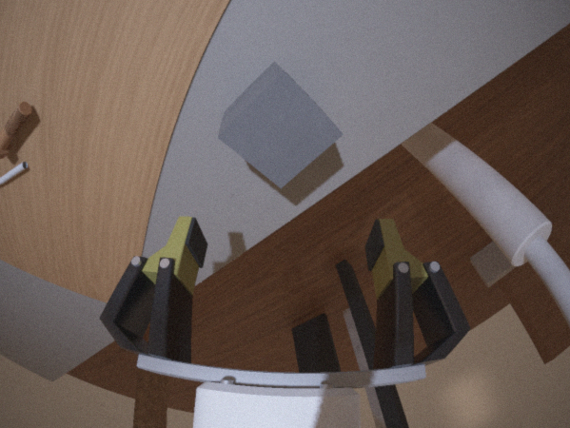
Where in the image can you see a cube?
(277, 126)

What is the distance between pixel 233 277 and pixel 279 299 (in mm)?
376

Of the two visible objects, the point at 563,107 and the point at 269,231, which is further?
the point at 563,107

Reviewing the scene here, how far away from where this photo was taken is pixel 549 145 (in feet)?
3.885

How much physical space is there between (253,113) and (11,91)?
7.15 inches

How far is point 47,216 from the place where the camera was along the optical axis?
170mm

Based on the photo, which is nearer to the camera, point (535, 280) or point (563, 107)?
point (563, 107)

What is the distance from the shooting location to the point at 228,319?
1.792 metres

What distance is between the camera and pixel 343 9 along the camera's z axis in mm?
119

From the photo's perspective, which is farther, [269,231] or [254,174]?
[269,231]

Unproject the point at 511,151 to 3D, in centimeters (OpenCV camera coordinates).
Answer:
(136.3, -37.9, 119.0)

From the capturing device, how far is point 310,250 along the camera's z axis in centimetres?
144.6

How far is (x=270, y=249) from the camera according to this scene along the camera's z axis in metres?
1.402

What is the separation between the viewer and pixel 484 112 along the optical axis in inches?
40.40

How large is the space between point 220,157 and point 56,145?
0.124 m

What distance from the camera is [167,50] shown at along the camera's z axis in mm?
121

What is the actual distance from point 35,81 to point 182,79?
0.357ft

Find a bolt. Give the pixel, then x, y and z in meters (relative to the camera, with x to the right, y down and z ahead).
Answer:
[9,131], at (-0.189, -0.057, 0.109)

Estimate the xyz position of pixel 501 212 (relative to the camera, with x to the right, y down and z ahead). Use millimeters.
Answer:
(316, -3, 306)
